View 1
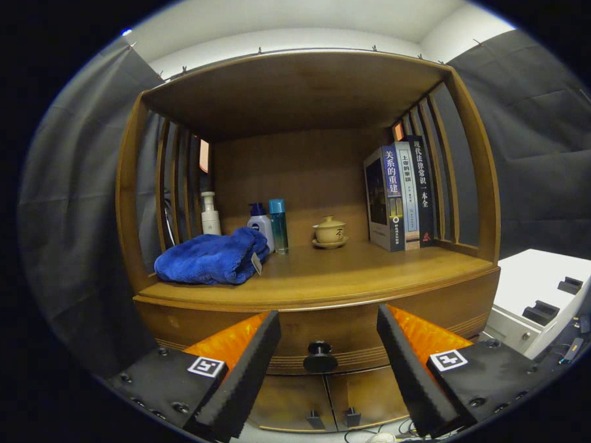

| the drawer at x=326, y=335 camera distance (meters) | 0.228 |
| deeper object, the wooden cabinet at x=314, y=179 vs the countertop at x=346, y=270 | wooden cabinet |
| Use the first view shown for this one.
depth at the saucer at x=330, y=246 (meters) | 0.519 |
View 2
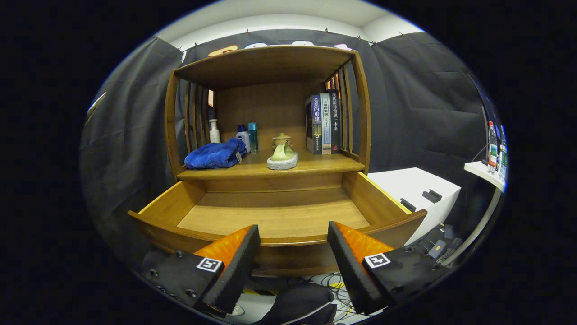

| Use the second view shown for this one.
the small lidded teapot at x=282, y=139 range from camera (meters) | 0.616 |
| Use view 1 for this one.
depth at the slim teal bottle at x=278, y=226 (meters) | 0.534 |
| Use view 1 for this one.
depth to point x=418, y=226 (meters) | 0.396 |
